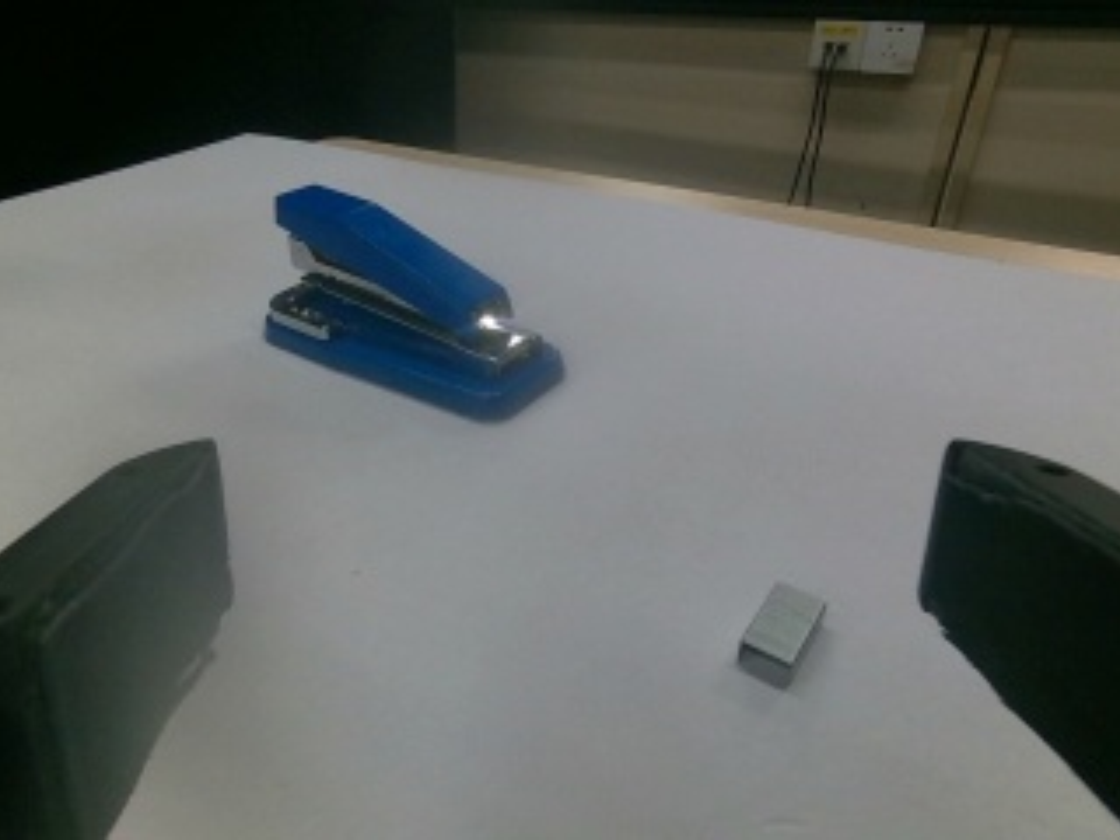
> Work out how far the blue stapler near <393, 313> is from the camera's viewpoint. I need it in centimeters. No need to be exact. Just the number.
30
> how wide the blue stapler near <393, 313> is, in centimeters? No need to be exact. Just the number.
6
